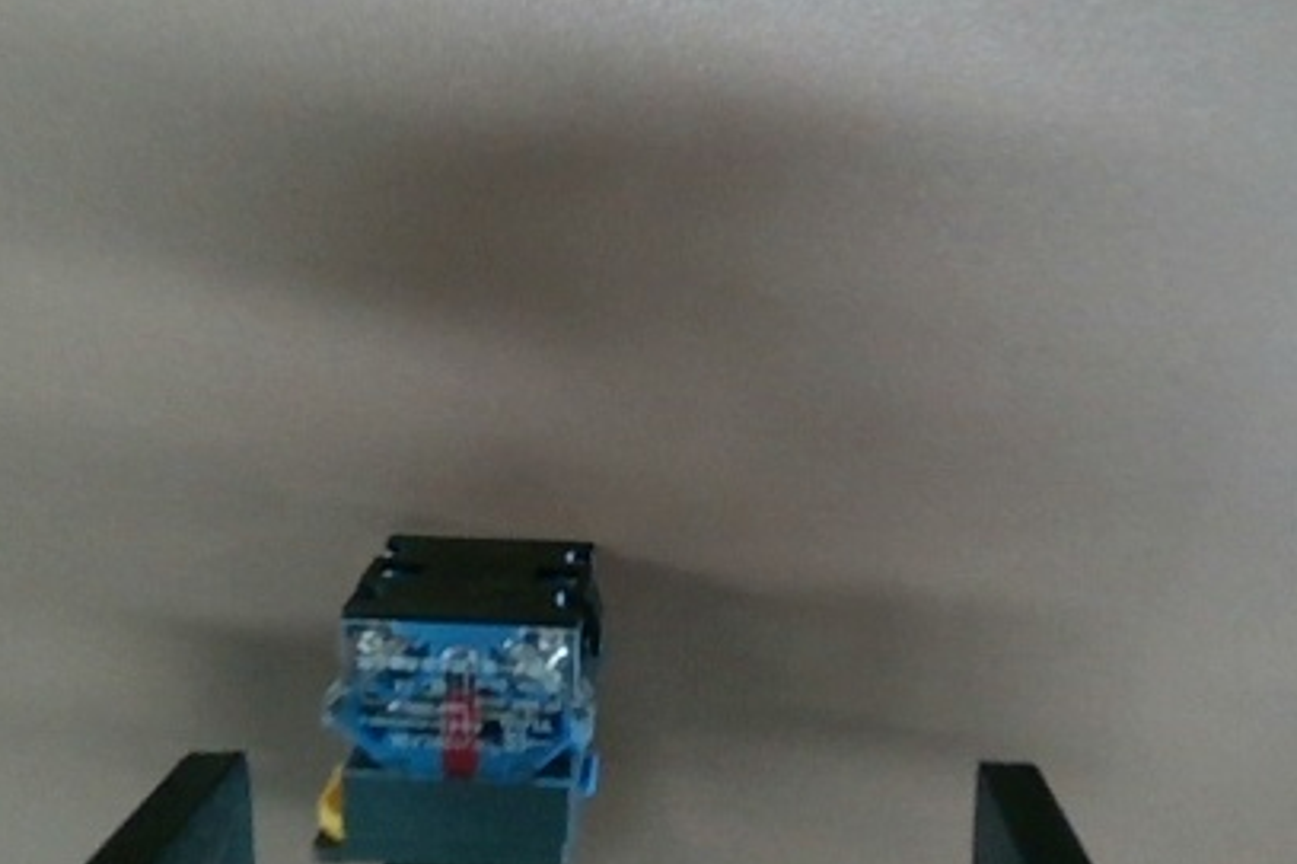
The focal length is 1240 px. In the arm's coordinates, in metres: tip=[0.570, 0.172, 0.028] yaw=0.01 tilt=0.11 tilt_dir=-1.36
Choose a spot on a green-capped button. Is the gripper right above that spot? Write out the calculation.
Green-capped button: at (466, 849)
Spot straight below the gripper: (631, 673)
Offset right in the image ≈ -0.023 m
Offset up in the image ≈ -0.012 m
Image right, in the arm's axes = (cos(yaw), sin(yaw)) = (cos(0.01), sin(0.01)) = (1.000, 0.010)
Image up, in the arm's axes = (-sin(yaw), cos(yaw)) = (-0.010, 1.000)
Move = offset right · image right + offset up · image up = -0.023 · (1.000, 0.010) + (-0.012) · (-0.010, 1.000) = (-0.023, -0.012) m
Target = tip + move = (0.570, 0.172) + (-0.023, -0.012) = (0.547, 0.160) m
Distance to move = √((-0.023)² + (-0.012)²) = 0.026 m
Lined up (within 0.02 m)? 0.026 ≥ 0.02, so no
